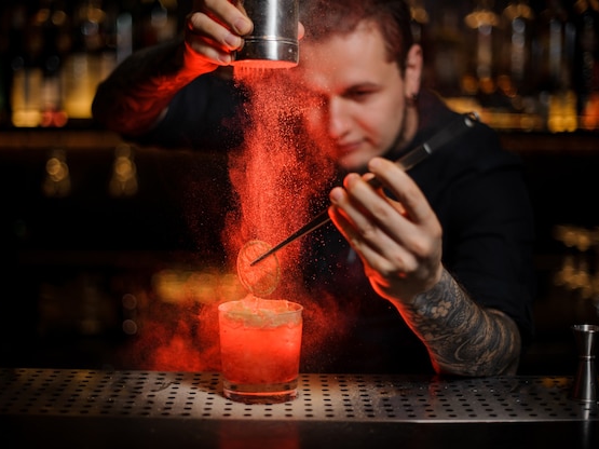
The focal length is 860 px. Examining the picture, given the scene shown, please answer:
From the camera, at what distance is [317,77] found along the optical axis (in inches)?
84.7

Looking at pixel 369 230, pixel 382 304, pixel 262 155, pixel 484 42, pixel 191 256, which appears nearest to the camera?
pixel 369 230

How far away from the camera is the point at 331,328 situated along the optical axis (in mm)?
2347

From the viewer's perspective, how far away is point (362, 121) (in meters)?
2.23

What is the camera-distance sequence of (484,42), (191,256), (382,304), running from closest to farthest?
(382,304), (191,256), (484,42)

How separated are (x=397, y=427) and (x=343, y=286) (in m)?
0.96

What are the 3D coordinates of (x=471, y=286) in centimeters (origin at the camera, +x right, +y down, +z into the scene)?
(41, 15, 207)

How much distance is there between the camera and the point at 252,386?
148 cm

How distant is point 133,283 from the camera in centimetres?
349

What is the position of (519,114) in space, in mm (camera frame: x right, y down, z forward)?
(832, -414, 3244)

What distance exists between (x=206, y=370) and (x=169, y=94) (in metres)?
0.73

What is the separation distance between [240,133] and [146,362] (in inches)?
27.4

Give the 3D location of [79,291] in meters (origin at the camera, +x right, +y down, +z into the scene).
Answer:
(-0.90, 0.28, 3.48)

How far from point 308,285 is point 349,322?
20 centimetres

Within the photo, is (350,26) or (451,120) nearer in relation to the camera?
(350,26)

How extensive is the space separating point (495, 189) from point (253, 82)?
756 millimetres

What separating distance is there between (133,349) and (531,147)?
6.02 feet

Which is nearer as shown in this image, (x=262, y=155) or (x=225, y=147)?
(x=262, y=155)

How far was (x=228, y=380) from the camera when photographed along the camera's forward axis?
1.50 meters

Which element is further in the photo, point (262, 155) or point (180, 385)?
point (262, 155)

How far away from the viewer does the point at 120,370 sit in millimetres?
1753

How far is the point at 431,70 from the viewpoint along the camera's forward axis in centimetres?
337

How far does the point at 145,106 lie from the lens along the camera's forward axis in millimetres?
2288
